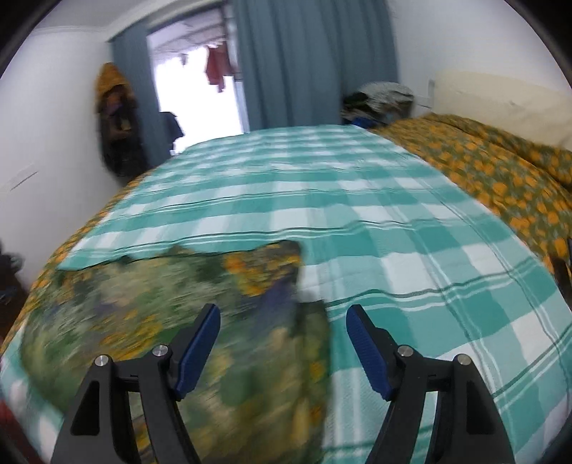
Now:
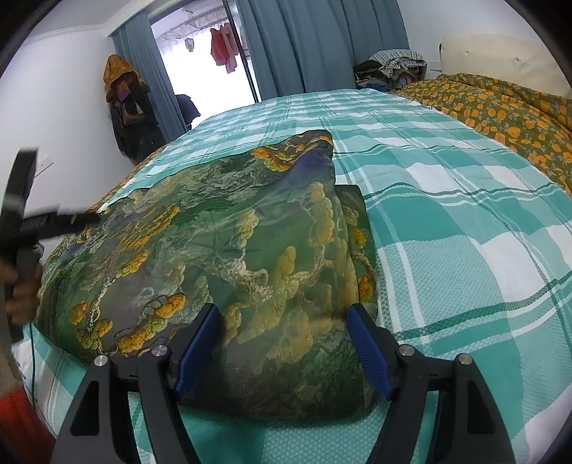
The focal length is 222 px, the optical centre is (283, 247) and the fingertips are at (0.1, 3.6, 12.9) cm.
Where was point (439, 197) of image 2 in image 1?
[407, 300]
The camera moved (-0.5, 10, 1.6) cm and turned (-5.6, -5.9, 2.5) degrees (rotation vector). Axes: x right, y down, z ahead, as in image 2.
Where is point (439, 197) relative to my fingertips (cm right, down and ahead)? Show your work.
In image 1: (407, 300)
Lens distortion: too large to triangulate
Estimated depth: about 21.4 cm
Right of the camera: about 18.8 cm
Down from the camera: about -6.0 cm
Offset = (right, down, depth) - fingertips = (18.8, -6.0, 21.4) - (0.1, 3.6, 12.9) = (18.7, -9.6, 8.5) cm
Would the fingertips close on that exact spot? no
